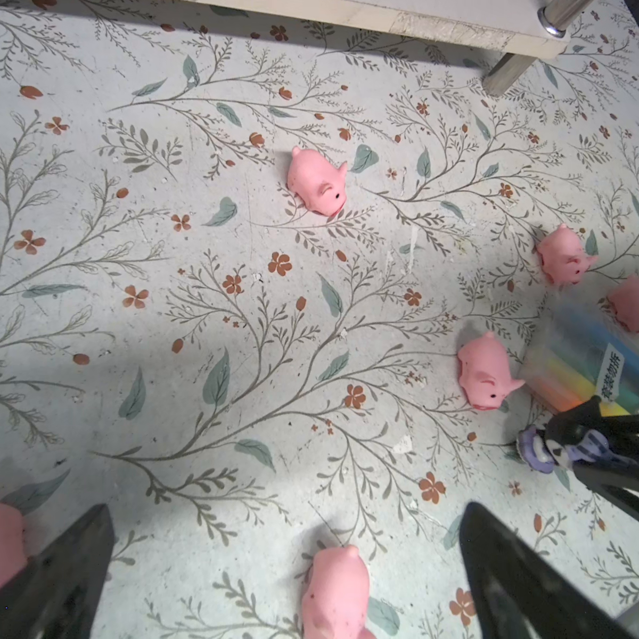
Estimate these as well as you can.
Operator: Align with the pig at (336, 595): left or right?
Robot: right
Operator: How far ahead, along the approach direction, is the pig at (336, 595) from the gripper fingers, in mm?
Robot: 39 mm
Operator: gripper cam: up or down to line up with the pig at (336, 595)?
Robot: down
